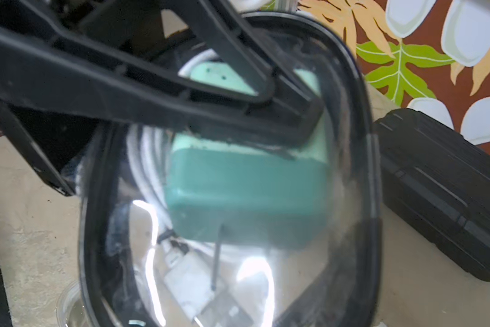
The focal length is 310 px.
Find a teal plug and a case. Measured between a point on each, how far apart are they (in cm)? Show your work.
Teal plug: pixel (229, 178), depth ≈ 7.2 cm
Case: pixel (477, 208), depth ≈ 38.2 cm
Gap in the image plane ≈ 31.7 cm
Depth gap = 38.2 - 7.2 = 31.0 cm
Straight-line distance = √(gap in the image plane² + depth gap²) = √(31.7² + 31.0²) = 44.3 cm
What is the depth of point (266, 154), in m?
0.07
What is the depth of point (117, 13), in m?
0.09
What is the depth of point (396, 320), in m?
0.38
